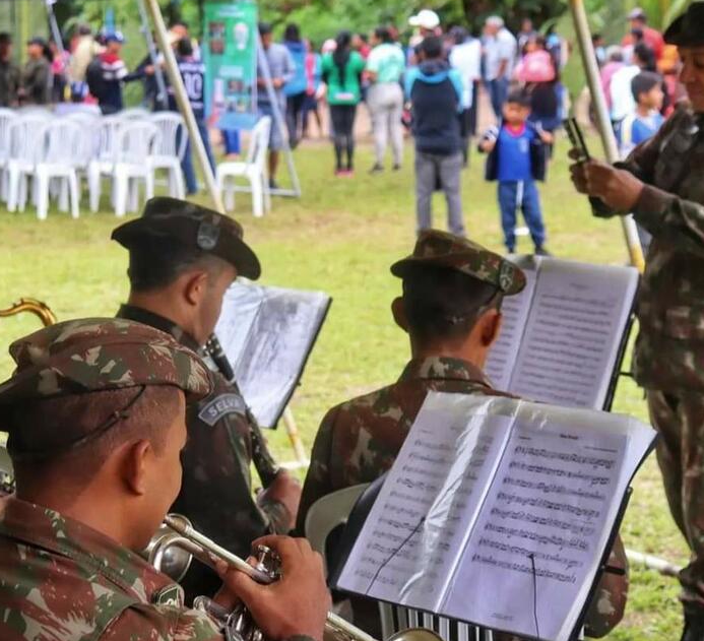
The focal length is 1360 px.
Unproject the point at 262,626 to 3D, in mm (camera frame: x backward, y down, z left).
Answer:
(-2029, 453, 133)

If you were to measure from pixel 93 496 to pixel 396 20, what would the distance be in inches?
1171

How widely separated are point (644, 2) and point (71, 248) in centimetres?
1553

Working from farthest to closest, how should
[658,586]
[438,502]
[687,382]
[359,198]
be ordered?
[359,198], [658,586], [687,382], [438,502]

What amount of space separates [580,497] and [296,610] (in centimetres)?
77

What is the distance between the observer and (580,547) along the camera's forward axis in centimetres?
254

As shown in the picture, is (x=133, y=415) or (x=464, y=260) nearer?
(x=133, y=415)

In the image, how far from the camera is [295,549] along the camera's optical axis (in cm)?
211

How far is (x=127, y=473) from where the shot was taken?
1925 millimetres

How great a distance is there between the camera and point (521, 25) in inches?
1184

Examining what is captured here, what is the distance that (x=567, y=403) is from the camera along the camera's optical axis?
3.93 metres

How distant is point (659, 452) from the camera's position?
4463mm

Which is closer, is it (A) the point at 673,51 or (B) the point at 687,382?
(B) the point at 687,382

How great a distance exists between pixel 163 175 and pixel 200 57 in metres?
1.48

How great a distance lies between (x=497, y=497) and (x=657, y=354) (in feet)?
5.88

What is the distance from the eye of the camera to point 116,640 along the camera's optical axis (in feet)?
5.85

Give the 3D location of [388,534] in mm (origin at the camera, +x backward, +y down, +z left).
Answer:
(-2735, 429, -73)

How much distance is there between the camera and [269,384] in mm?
4506

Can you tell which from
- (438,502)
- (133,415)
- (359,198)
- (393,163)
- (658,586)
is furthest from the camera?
(393,163)

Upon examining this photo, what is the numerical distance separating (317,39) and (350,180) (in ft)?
48.0

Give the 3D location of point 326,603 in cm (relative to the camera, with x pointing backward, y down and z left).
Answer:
(-210, 44, 4)

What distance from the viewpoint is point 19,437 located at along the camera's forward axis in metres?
1.93
